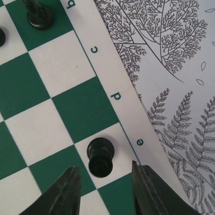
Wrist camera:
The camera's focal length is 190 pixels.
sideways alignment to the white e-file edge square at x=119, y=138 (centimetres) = 0.7 right
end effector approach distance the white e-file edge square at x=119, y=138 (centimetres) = 4.7
